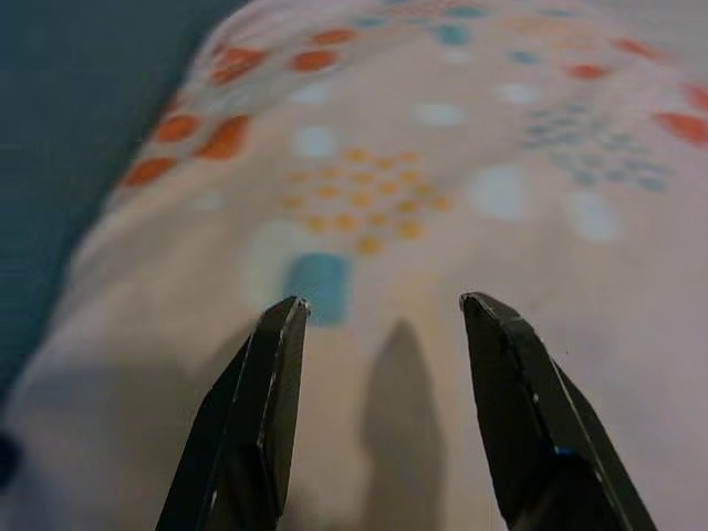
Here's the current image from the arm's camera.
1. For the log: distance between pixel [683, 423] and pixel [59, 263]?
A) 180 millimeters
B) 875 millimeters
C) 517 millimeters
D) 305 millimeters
A
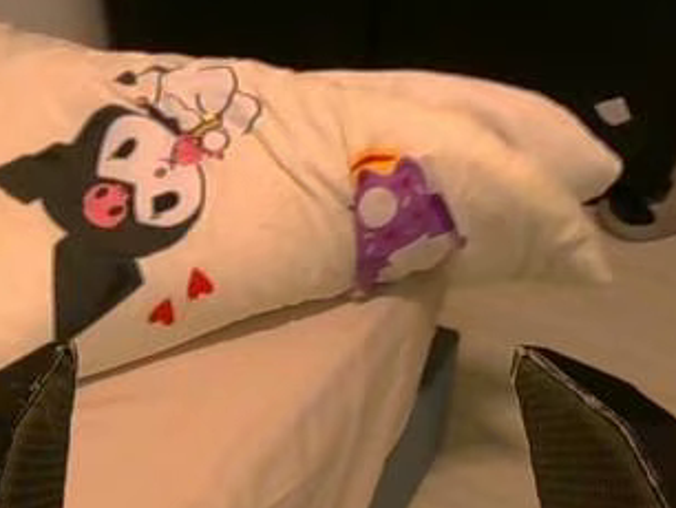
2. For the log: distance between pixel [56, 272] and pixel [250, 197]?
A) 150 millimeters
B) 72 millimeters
A
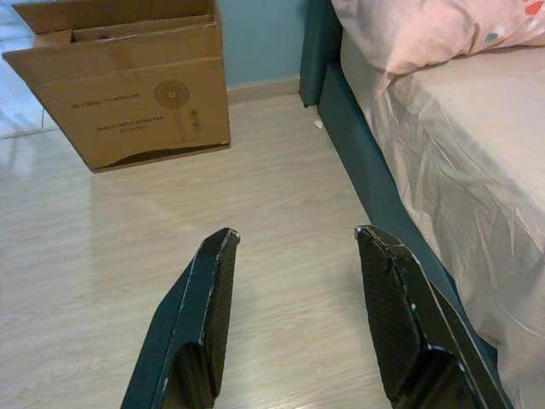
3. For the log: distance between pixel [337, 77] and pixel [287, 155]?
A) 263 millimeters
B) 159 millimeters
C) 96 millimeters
A
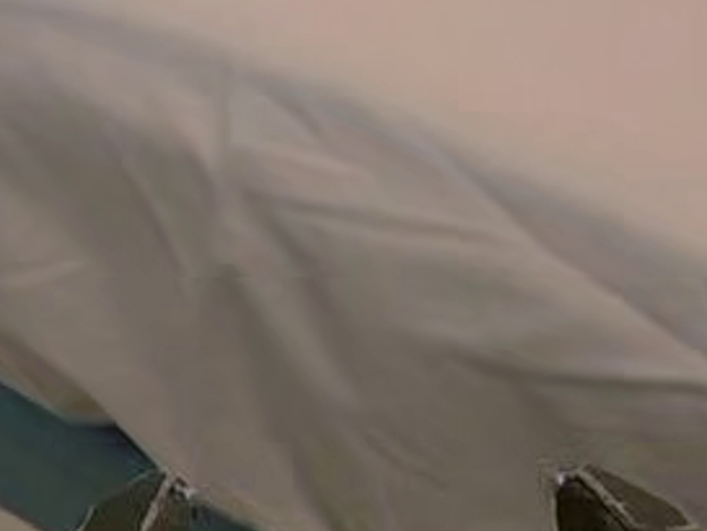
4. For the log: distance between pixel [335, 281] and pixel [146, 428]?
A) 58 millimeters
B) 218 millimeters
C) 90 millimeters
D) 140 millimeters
D
